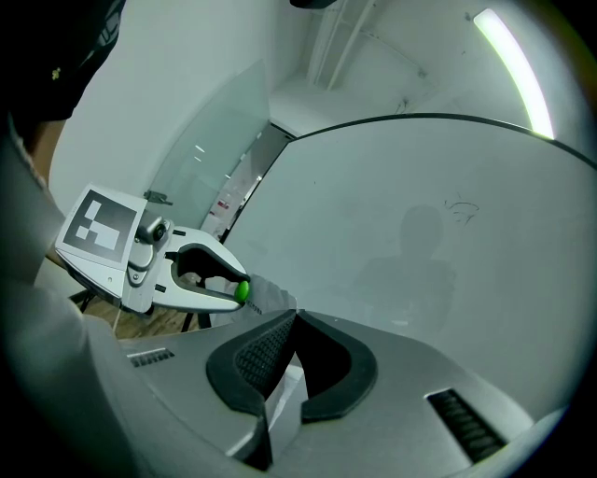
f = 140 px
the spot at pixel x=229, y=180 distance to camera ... 152.8 centimetres
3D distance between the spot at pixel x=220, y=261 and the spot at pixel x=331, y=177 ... 30.5 centimetres
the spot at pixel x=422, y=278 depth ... 14.0 centimetres
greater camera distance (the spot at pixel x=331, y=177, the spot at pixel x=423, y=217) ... The spot at pixel x=331, y=177
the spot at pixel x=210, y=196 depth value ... 135.7 centimetres
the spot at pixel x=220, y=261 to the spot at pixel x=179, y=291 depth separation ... 4.9 centimetres
